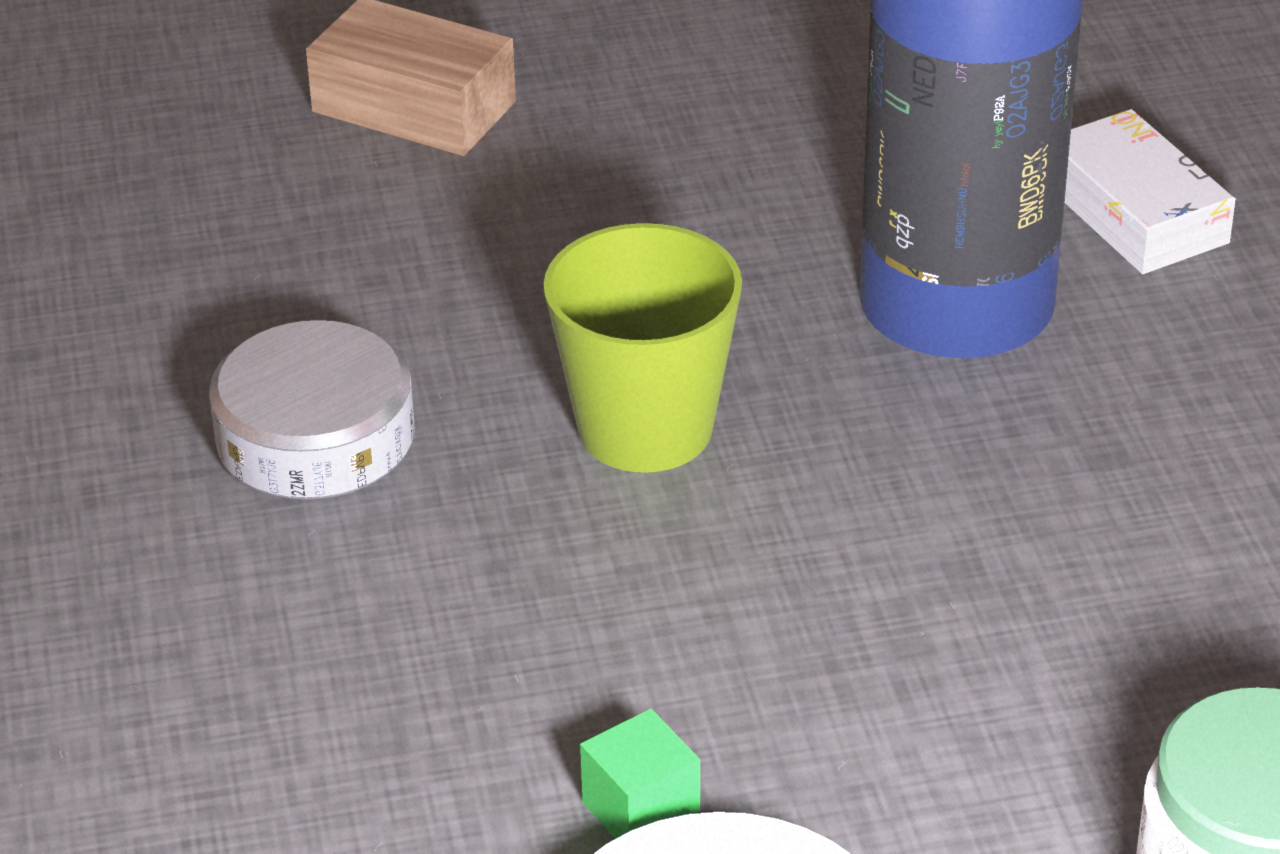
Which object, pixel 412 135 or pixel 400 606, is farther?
pixel 412 135

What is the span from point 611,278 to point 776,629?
0.588 ft

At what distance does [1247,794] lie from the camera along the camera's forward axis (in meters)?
1.046

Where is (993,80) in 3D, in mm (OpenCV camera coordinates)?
(145, -142, 1298)

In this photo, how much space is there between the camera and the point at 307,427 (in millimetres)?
1309

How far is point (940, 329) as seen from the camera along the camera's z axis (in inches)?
54.50

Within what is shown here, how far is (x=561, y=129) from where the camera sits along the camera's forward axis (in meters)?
1.531

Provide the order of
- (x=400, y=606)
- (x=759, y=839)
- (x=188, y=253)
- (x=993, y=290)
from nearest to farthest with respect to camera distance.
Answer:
1. (x=759, y=839)
2. (x=400, y=606)
3. (x=993, y=290)
4. (x=188, y=253)

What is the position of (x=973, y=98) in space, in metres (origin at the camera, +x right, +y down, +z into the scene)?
(0.137, -0.135, 1.304)

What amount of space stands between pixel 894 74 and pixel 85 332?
1.255 ft

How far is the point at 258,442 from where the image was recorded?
4.292ft

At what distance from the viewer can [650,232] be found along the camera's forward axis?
1338mm

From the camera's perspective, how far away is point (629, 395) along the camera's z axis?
1.301 m

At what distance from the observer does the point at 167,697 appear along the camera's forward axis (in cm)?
124.0

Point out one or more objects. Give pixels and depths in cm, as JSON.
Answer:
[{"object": "cube", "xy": [639, 775], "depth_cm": 116.1}, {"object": "box", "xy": [1144, 193], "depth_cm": 143.9}]

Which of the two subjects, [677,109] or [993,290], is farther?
[677,109]

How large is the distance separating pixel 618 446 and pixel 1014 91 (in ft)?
0.724

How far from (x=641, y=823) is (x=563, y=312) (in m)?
0.254
